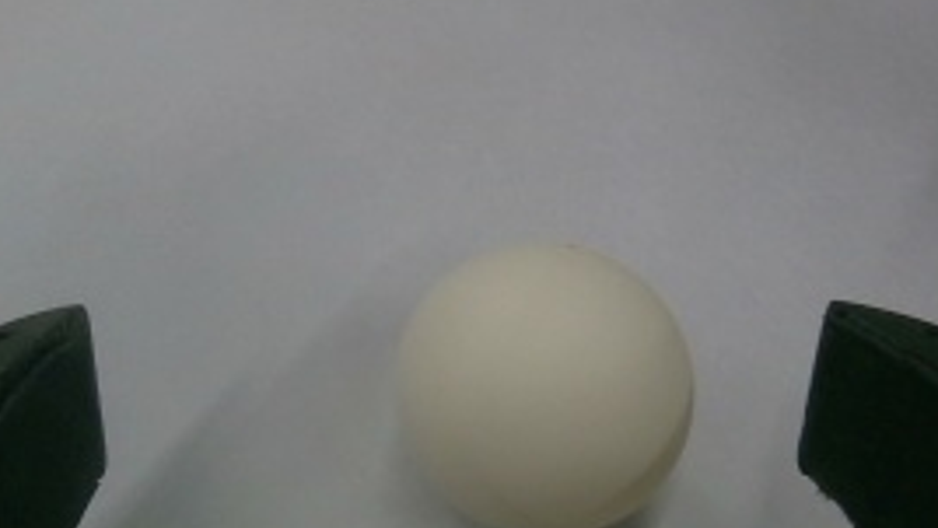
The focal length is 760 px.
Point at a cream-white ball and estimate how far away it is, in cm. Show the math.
Pixel: (547, 372)
Edge pixels: (400, 391), (691, 391)
Size in the image = 691 − 400 = 291 px
Physical size ≈ 3.7 cm
Depth = focal length × physical size / size in the image = 760 × 3.7 / 291 = 9.7 cm
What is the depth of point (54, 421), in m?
0.078
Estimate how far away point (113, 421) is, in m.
0.119
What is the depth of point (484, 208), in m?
0.153
